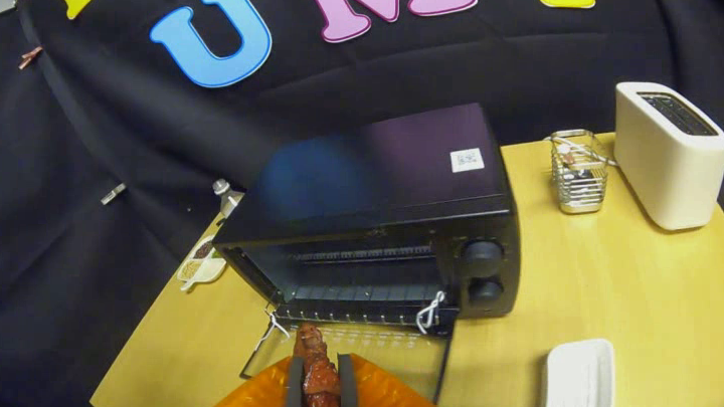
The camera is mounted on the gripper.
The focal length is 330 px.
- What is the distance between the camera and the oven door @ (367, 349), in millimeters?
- Approx. 365 millimeters
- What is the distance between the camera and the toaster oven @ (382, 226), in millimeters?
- Approx. 278 millimeters
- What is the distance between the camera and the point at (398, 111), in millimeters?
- Approx. 755 millimeters
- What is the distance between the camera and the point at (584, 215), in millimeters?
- Approx. 404 millimeters
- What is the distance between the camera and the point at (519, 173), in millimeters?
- Approx. 538 millimeters
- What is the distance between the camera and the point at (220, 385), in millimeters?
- Approx. 378 millimeters
